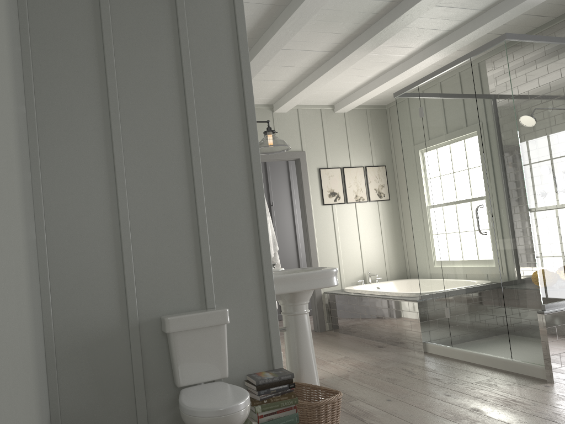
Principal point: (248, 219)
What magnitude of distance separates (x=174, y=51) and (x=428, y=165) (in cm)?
251

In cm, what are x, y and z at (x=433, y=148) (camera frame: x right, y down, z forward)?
(155, -60, 408)

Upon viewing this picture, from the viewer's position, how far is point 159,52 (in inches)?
102

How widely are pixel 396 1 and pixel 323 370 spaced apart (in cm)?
296

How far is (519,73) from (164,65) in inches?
96.8

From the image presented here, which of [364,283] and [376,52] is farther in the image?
[364,283]

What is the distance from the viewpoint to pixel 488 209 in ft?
11.8

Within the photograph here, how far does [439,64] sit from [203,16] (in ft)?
11.0

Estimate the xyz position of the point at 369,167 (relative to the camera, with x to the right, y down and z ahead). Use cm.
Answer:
(157, -67, 630)

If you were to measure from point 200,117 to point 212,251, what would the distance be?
73cm

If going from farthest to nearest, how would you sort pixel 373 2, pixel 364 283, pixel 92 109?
pixel 364 283
pixel 373 2
pixel 92 109

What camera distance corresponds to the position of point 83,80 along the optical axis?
244cm

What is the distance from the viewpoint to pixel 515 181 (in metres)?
3.38

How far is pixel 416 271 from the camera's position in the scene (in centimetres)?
620

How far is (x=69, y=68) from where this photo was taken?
2.42 m

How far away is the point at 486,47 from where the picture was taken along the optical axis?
350cm

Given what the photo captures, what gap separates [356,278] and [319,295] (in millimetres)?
573

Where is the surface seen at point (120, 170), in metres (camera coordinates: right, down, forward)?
(-0.64, -0.25, 2.45)

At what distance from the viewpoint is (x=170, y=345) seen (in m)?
2.38

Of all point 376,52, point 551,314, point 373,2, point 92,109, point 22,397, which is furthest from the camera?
point 376,52

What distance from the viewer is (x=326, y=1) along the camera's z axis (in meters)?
3.32

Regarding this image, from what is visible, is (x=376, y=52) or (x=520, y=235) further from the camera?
(x=376, y=52)

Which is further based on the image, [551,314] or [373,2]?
[373,2]
